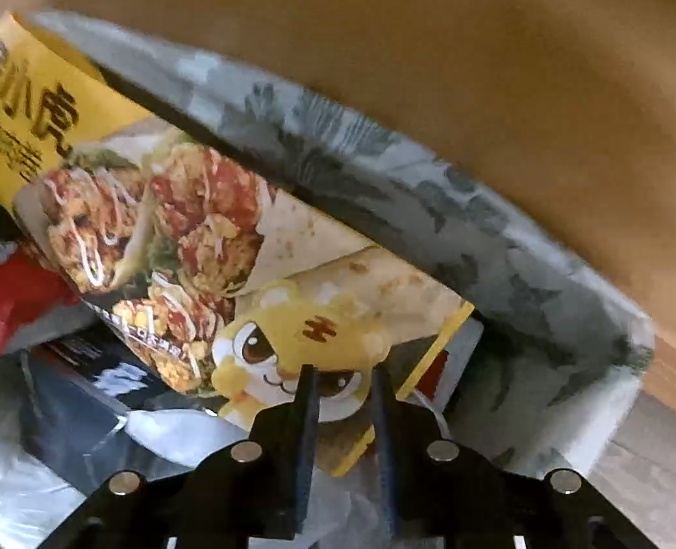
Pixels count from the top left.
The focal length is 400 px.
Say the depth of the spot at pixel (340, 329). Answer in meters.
0.122 m

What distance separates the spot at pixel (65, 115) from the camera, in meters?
0.108 m

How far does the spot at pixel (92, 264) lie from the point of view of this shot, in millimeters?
120 mm

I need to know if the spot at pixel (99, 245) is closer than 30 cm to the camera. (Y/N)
Y

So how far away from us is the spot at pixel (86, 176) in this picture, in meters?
0.114 m

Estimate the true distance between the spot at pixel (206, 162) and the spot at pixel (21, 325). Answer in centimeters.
12.1 cm

